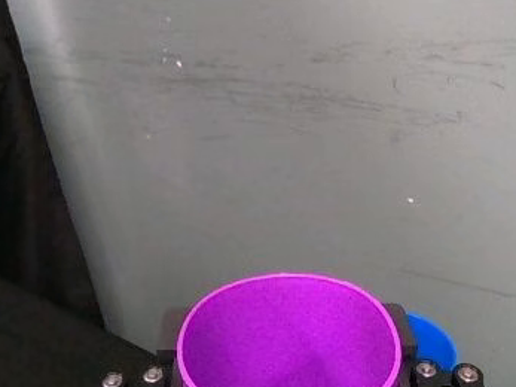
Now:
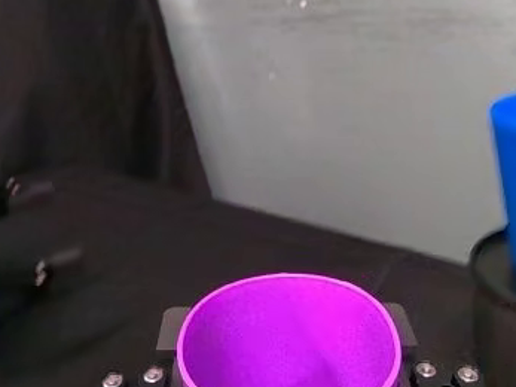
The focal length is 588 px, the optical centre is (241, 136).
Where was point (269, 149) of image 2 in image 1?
[147, 214]
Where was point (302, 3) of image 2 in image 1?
[178, 64]
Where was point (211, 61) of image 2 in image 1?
[85, 114]
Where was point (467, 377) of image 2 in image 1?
on the gripper
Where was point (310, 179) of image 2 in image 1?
[189, 249]
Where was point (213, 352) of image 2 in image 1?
moved
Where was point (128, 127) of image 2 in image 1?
out of view
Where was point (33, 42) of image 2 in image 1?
out of view
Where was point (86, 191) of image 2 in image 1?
out of view
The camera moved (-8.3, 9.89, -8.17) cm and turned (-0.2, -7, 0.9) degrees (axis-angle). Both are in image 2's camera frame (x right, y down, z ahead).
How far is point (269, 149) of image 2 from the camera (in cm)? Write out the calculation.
In image 1: (147, 214)
Lens distortion: small
Without the rotation = (147, 214) rotated by (0.2, 7, -0.9) degrees = (221, 212)
Parallax in y = 212 - 149 = 63 px
Pixels from centre = 212 - 136 = 76 px
Depth = (focal length * move down - pixels from centre * move ahead) / parallax = (588 * 9.89 - 76 * (-8.17)) / 63 = (5815.32 - (-620.92)) / 63 = 6436.24 / 63 = 102.2 cm
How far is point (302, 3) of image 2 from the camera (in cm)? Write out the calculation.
In image 1: (178, 64)
Lens distortion: small
Without the rotation = (178, 64) rotated by (0.2, 7, -0.9) degrees = (249, 63)
Parallax in y = 63 - 3 = 60 px
Pixels from centre = 63 - 136 = -73 px
Depth = (focal length * move down - pixels from centre * move ahead) / parallax = (588 * 9.89 - (-73) * (-8.17)) / 60 = (5815.32 - 596.41) / 60 = 5218.91 / 60 = 87.0 cm
